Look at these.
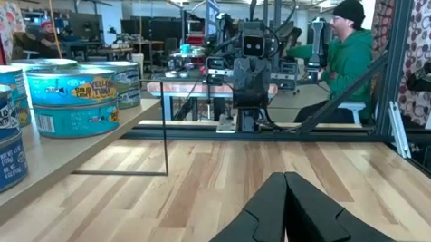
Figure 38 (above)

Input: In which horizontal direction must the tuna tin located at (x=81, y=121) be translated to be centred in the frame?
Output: right
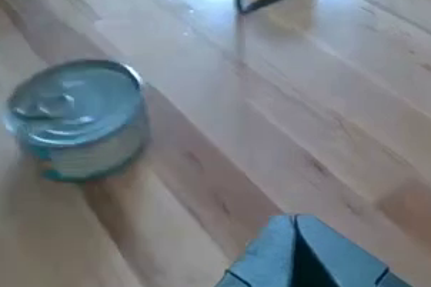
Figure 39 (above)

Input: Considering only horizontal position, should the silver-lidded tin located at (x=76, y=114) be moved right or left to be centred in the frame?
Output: right
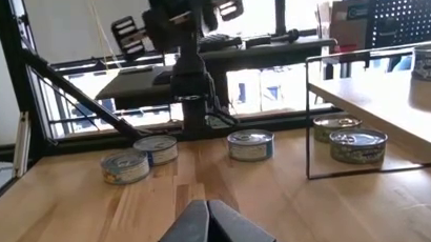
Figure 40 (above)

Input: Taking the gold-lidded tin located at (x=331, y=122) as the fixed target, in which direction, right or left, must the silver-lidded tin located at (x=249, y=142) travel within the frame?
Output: right
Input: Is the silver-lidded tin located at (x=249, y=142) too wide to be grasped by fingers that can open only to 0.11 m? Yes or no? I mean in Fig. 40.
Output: No
